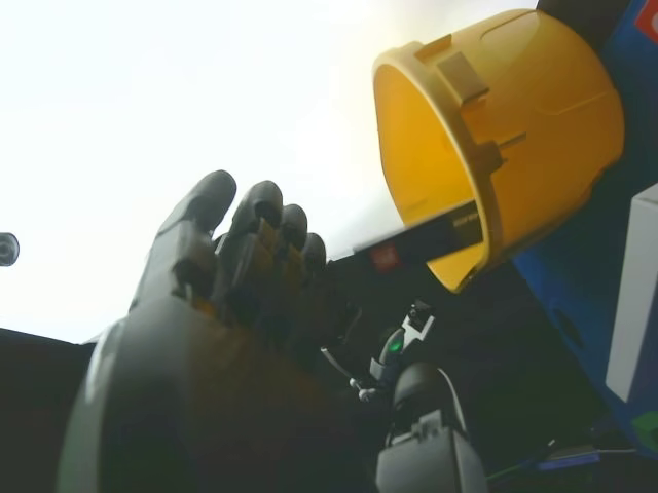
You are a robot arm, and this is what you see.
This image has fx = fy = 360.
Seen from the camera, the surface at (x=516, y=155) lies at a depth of 0.202 m.
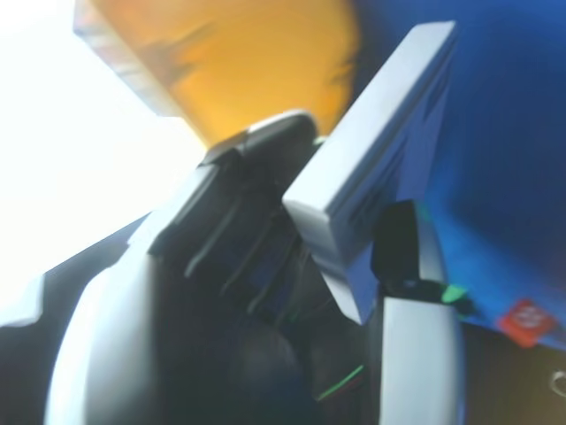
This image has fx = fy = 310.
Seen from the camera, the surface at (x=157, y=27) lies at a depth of 0.160 m.
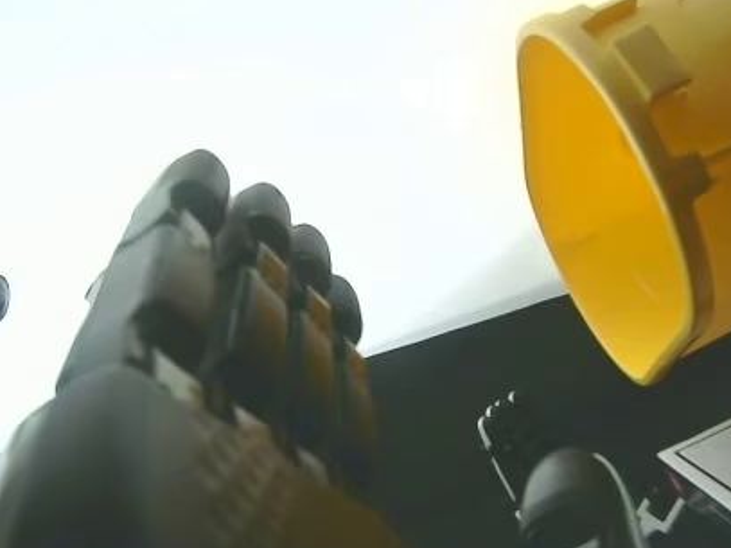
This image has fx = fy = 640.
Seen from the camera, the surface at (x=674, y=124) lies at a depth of 0.230 m.
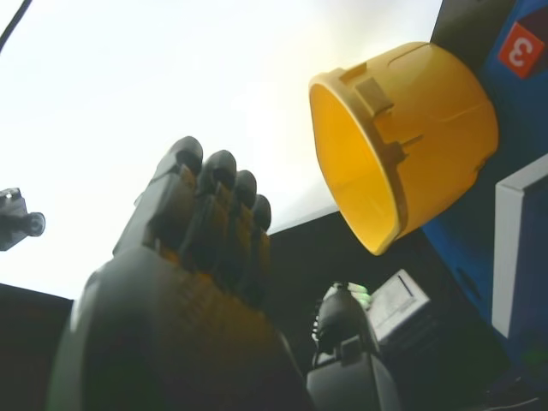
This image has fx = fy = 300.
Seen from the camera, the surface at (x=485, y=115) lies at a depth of 0.246 m.
